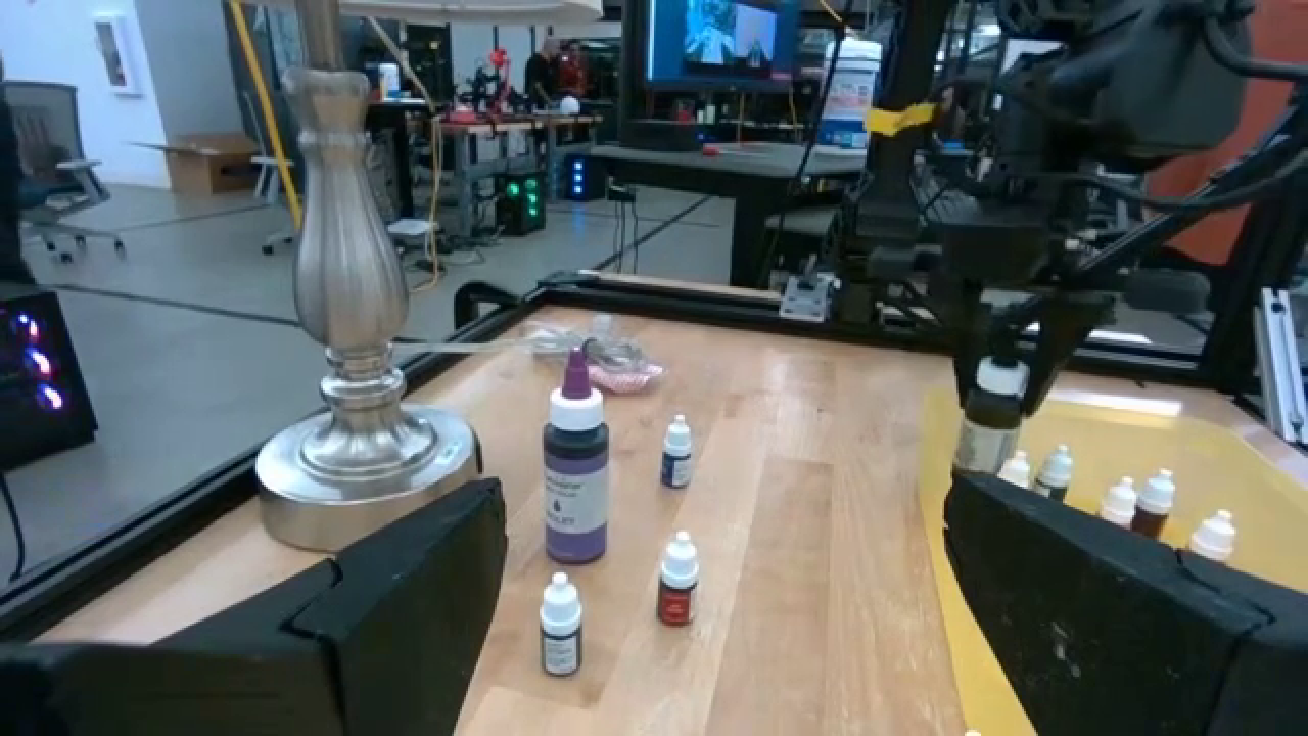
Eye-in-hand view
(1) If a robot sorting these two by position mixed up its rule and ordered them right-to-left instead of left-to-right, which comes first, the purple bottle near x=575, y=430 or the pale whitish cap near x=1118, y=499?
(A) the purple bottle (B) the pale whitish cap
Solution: B
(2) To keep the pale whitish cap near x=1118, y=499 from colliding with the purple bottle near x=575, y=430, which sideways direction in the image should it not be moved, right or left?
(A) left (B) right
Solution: A
